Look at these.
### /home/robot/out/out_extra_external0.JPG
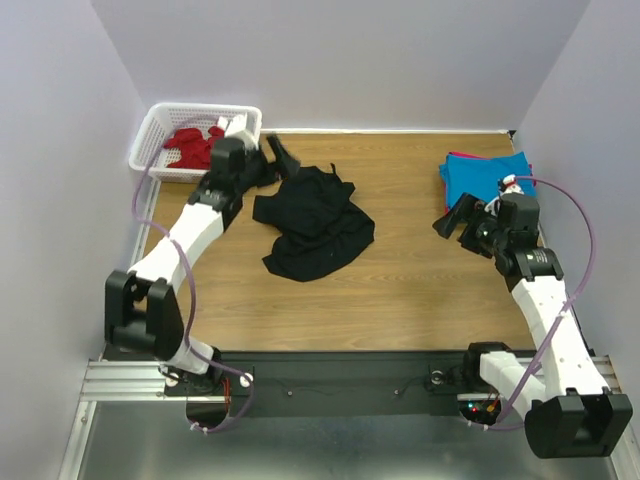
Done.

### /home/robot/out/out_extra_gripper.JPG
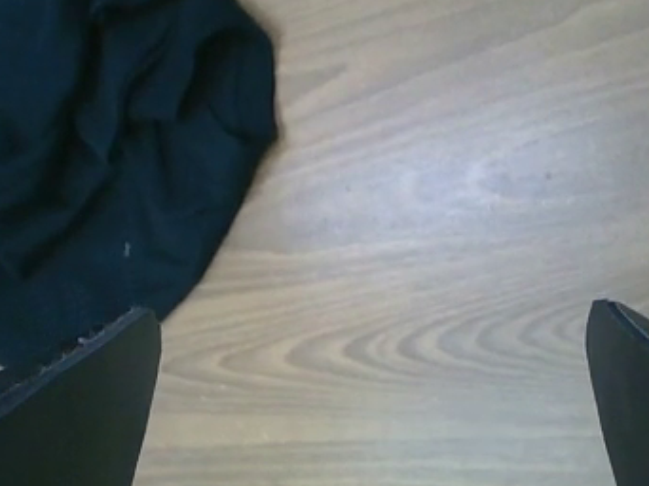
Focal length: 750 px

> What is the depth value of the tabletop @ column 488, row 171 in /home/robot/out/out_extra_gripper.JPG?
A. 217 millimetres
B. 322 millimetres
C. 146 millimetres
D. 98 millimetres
B
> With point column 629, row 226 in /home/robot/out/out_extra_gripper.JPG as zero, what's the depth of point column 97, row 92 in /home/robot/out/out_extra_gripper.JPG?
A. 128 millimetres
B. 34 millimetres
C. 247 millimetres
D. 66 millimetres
A
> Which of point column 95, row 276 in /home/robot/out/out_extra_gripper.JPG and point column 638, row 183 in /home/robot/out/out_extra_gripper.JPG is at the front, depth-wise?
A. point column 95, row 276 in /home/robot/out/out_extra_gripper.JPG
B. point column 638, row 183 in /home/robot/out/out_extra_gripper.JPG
B
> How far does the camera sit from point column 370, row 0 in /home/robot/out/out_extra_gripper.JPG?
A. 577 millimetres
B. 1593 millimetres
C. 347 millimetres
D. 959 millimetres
C
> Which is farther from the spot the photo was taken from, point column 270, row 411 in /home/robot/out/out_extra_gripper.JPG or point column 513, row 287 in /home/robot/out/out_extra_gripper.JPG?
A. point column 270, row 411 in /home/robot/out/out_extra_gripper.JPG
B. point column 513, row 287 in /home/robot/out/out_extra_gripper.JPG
A
